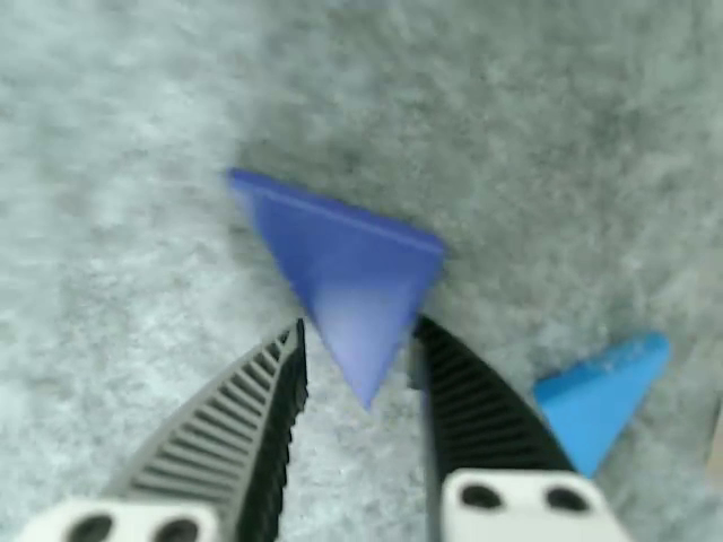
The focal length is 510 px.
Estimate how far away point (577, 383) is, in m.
0.13
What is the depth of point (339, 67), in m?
0.10
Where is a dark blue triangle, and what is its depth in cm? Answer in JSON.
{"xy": [345, 254], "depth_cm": 11.1}
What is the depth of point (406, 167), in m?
0.11
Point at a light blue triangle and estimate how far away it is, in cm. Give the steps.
Pixel: (599, 395)
Endpoints: (569, 368), (634, 411)
Apparent size = sqrt((634 - 569)^2 + (411 - 368)^2) = 78 px
True size: about 2.0 cm
Depth = focal length * true size / apparent size = 510 * 2.0 / 78 = 13.1 cm
